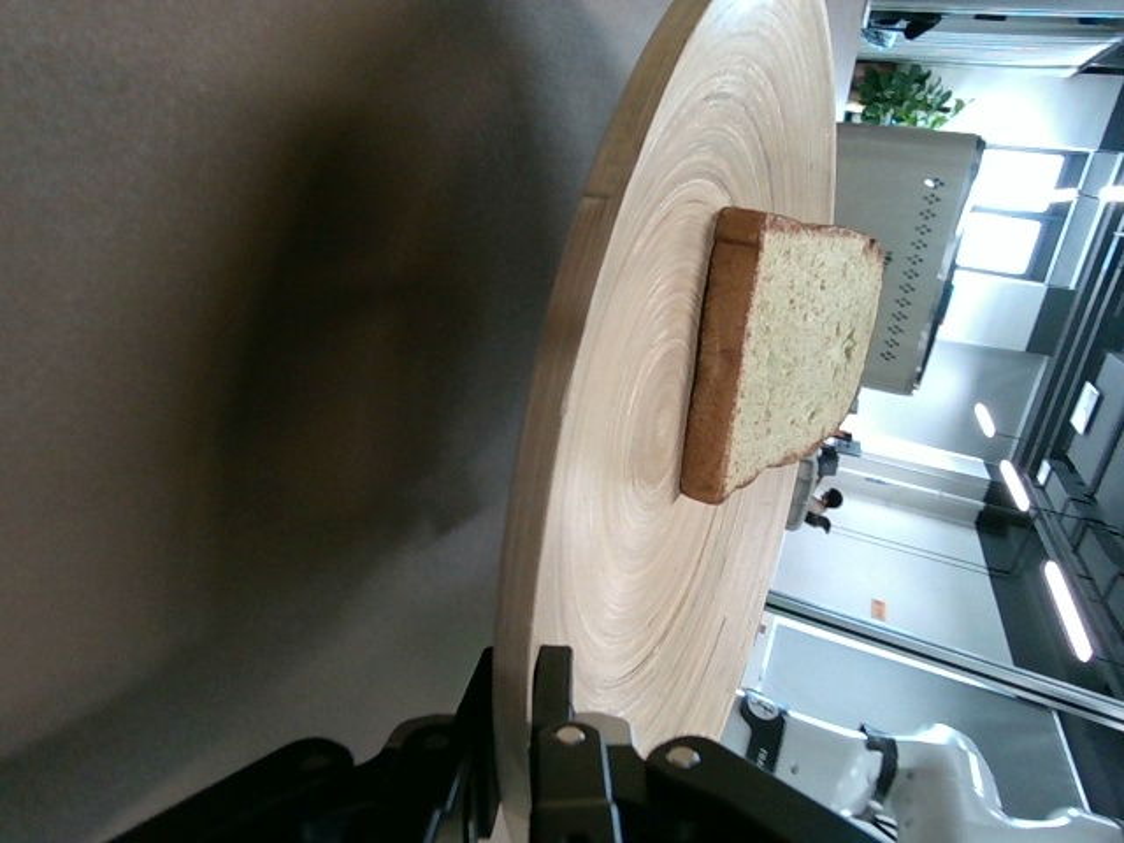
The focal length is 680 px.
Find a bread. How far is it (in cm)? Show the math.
Location: (791, 350)
Endpoints: (759, 475), (805, 223)
Apparent span = √((805 - 759)² + (475 - 223)²) = 256 px
Actual span ≈ 9.6 cm
Distance = focal length · actual span / apparent span = 680 · 9.6 / 256 = 25.5 cm
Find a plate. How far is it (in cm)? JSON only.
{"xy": [613, 455], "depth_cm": 19.7}
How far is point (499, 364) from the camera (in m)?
0.23
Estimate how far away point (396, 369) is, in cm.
17.5
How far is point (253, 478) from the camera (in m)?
0.14
